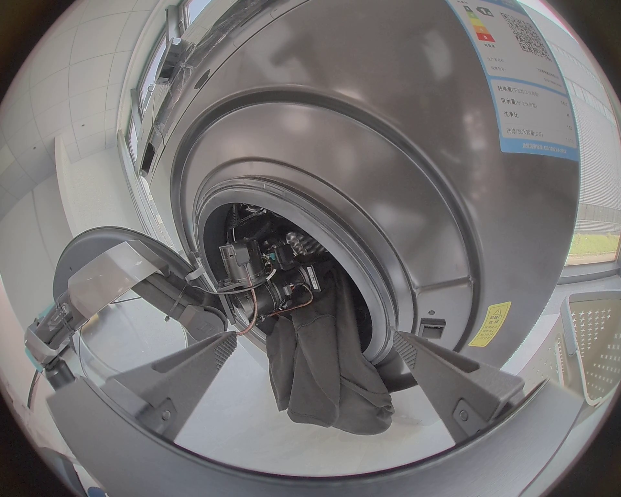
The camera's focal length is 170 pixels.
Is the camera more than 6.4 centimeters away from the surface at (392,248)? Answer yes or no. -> Yes
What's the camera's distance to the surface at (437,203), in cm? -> Approximately 7.5 centimeters.
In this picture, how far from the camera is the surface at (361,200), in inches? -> Around 3.9 inches.
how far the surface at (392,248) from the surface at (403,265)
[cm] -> Around 1.6 centimeters, point to point.
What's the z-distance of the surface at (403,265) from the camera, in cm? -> The camera is 10.7 centimeters from the surface at (403,265).
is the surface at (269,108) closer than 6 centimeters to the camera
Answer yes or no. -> No
